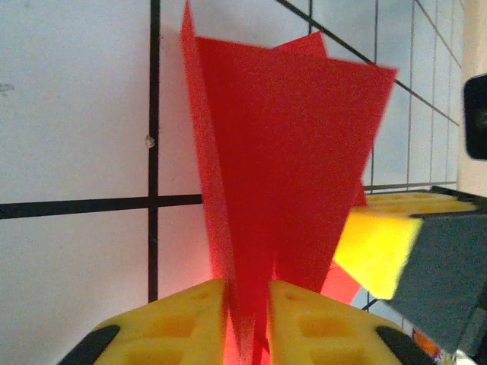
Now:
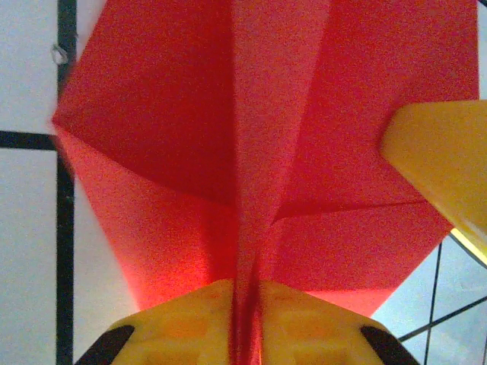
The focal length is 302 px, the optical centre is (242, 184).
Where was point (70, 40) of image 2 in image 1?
[155, 132]
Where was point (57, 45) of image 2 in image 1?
[148, 135]
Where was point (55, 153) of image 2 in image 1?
[147, 209]
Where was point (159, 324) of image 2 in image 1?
on the gripper
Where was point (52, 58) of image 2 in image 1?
[145, 144]
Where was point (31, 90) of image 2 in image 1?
[134, 167]
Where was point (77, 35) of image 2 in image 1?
[159, 127]
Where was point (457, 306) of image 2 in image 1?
hidden
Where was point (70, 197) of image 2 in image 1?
[155, 239]
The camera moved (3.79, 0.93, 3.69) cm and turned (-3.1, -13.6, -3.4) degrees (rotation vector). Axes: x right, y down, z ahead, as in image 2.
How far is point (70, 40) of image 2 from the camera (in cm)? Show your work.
Match in image 1: (155, 132)
Lens distortion: small
With the camera's turn undone = (155, 132) rotated by (3.1, 13.6, 3.4) degrees = (232, 114)
Shift in x = 232 − 70 = 162 px
Pixels from centre = 232 − 242 = -10 px
Depth = (focal length × move right − pixels from centre × move ahead) ÷ shift = (302 × 3.79 − (-10) × 3.69) ÷ 162 = (1144.58 − (-36.9)) ÷ 162 = 1181.48 ÷ 162 = 7.3 cm
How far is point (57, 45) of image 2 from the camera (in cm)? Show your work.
Match in image 1: (148, 135)
Lens distortion: small
With the camera's turn undone = (148, 135) rotated by (3.1, 13.6, 3.4) degrees = (225, 117)
Shift in x = 225 − 57 = 168 px
Pixels from centre = 225 − 242 = -17 px
Depth = (focal length × move right − pixels from centre × move ahead) ÷ shift = (302 × 3.79 − (-17) × 3.69) ÷ 168 = (1144.58 − (-62.73)) ÷ 168 = 1207.31 ÷ 168 = 7.2 cm
